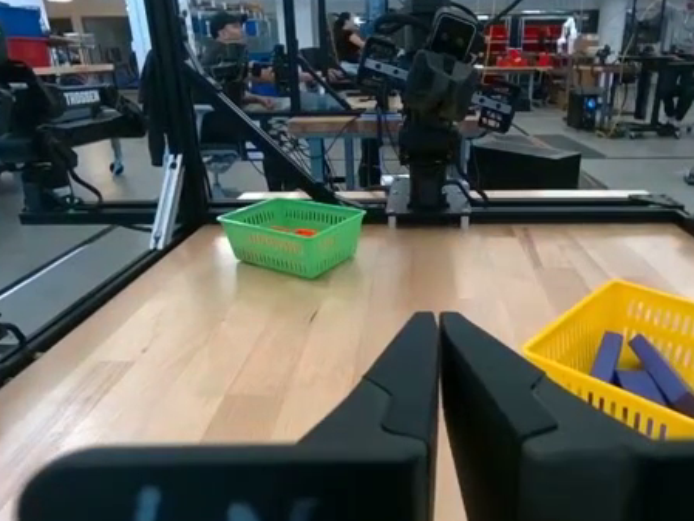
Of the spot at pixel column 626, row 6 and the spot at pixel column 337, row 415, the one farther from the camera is the spot at pixel column 626, row 6.
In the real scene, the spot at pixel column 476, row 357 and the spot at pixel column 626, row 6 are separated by 19.4 feet, point to point.
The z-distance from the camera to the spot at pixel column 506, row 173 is 8.4 feet.
